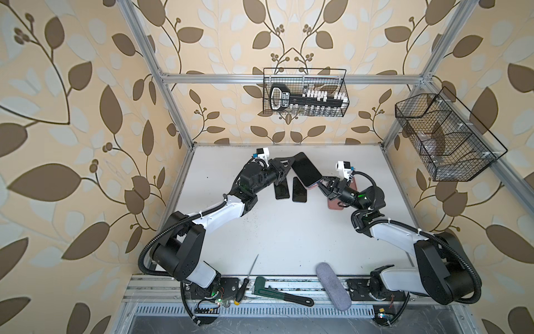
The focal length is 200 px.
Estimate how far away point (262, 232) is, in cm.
90.0
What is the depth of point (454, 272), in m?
0.44
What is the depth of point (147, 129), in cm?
86.9
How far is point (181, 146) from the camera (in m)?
1.19
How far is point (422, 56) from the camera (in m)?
0.87
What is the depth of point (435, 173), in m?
0.66
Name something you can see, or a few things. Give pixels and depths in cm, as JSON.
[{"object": "black socket set rail", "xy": [281, 96], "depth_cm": 84.2}, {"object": "grey oblong pouch", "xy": [330, 282], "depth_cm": 73.4}]
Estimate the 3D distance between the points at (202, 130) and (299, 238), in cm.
80.6
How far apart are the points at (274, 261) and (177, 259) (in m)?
0.47
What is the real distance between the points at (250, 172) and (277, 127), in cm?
59.3
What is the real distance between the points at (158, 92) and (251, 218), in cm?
73.4
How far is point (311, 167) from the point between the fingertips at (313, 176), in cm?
3.3
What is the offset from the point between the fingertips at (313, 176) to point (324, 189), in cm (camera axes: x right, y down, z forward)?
3.3, 4.0, -2.9
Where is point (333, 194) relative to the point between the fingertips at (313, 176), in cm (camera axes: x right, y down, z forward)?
5.9, 5.5, -5.1
